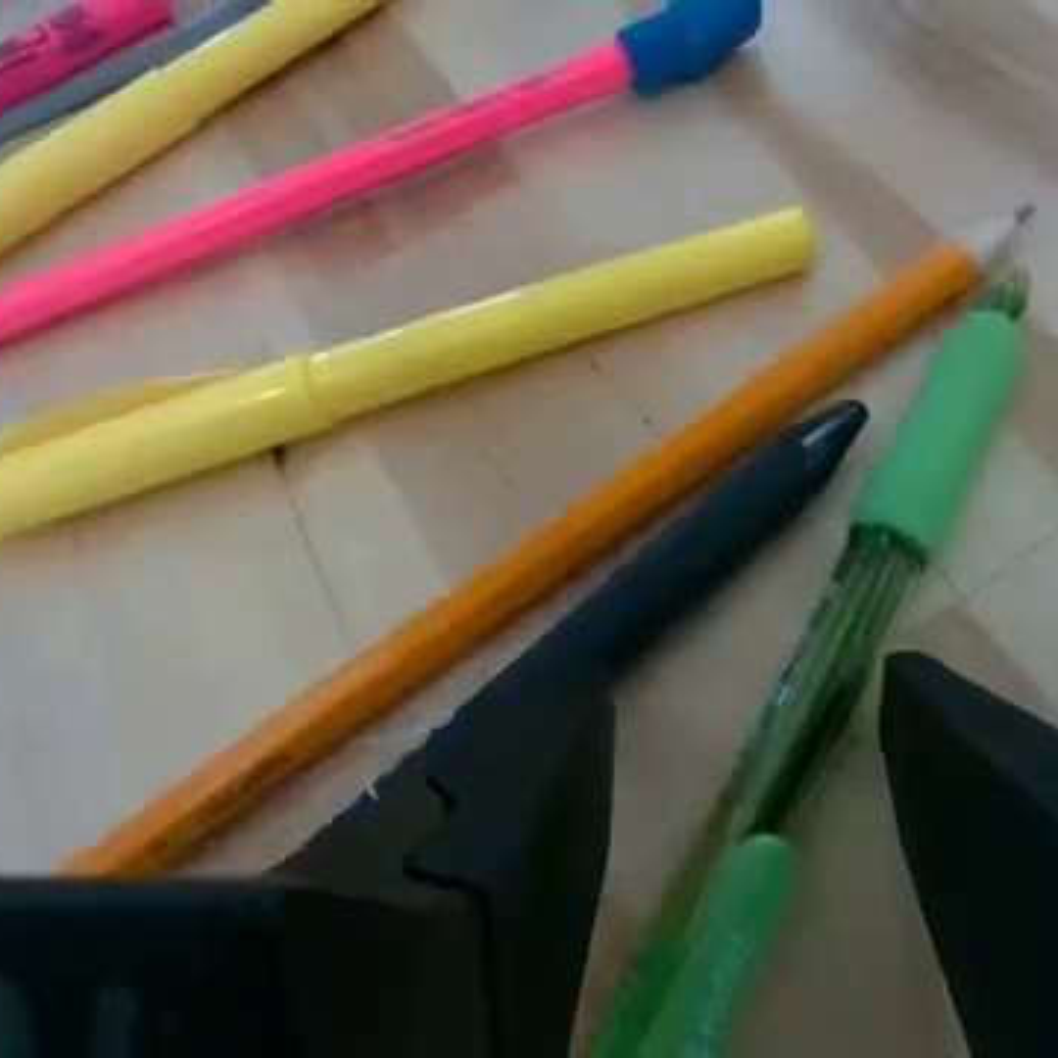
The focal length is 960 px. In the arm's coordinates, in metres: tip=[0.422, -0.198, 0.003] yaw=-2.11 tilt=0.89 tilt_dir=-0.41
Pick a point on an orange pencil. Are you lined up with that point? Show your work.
Orange pencil: at (577, 545)
Where the gripper would land if it went straight down: (758, 715)
Error right in the picture ≈ -0.022 m
Error up in the picture ≈ 0.024 m
Picture right, in the arm's axes = (cos(yaw), sin(yaw)) = (cos(-2.11), sin(-2.11)) = (-0.513, -0.858)
Picture up, in the arm's axes = (-sin(yaw), cos(yaw)) = (0.858, -0.513)
Move = error right × picture right + error up × picture up = -0.022 × (-0.513, -0.858) + 0.024 × (0.858, -0.513) = (0.032, 0.007) m
New position = tip + move = (0.422, -0.198) + (0.032, 0.007) = (0.454, -0.191) m
Length of the move = √(0.032² + 0.007²) = 0.033 m
Lined up (within 0.02 m)? 0.033 ≥ 0.02, so no
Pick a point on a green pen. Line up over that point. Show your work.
Green pen: at (853, 592)
Where the gripper would land if it went straight down: (758, 715)
Error right in the picture ≈ 0.012 m
Error up in the picture ≈ 0.014 m
Picture right, in the arm's axes = (cos(yaw), sin(yaw)) = (cos(-2.11), sin(-2.11)) = (-0.513, -0.858)
Picture up, in the arm's axes = (-sin(yaw), cos(yaw)) = (0.858, -0.513)
Move = error right × picture right + error up × picture up = 0.012 × (-0.513, -0.858) + 0.014 × (0.858, -0.513) = (0.006, -0.017) m
New position = tip + move = (0.422, -0.198) + (0.006, -0.017) = (0.428, -0.215) m
Length of the move = √(0.006² + (-0.017)²) = 0.018 m
Lined up before the move (within 0.02 m)? 0.018 < 0.02, so yes
